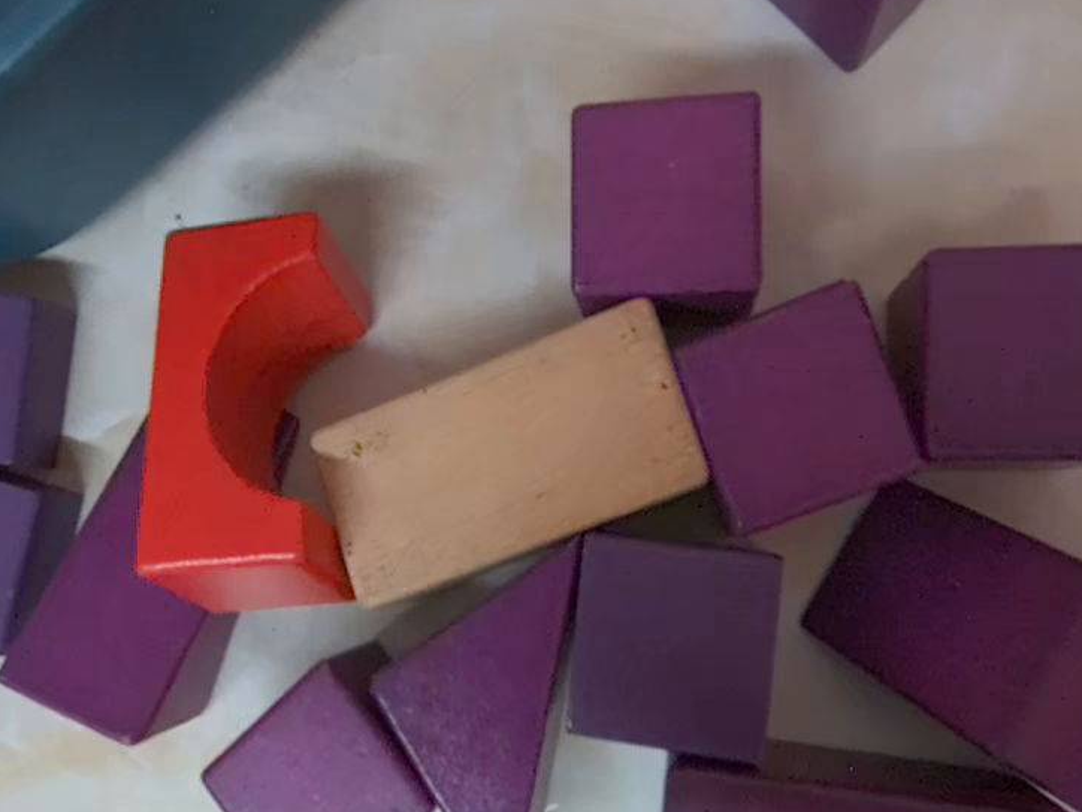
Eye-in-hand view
**In a swap of the plain wooden block at (549, 443) and the small purple cube at (789, 382), is the small purple cube at (789, 382)'s trip across the image toward the right or left?**
left

**Scanning the photo from its left edge to its right, does the centre come after or before the small purple cube at (789, 382)?**
before

